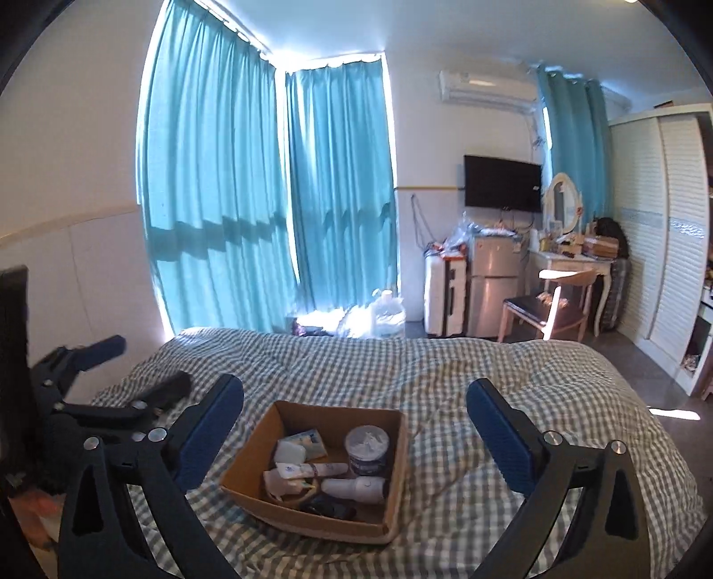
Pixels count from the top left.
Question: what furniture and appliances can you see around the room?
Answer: bed, chair, dressing table, wardrobe, small fridge, tv, air conditioner

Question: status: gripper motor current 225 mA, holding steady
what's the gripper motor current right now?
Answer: 225 mA

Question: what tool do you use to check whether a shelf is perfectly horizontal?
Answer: a spirit level

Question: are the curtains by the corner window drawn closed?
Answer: yes, they're pulled across the windows.

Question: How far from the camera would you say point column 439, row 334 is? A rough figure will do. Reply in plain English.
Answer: The range from the camera to point column 439, row 334 is 2.0 m.

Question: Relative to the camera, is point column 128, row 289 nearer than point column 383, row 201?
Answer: Yes

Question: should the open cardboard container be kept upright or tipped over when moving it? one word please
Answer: upright

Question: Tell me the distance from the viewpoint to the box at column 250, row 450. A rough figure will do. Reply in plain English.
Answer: From the lens, the box at column 250, row 450 is about 0.3 m away.

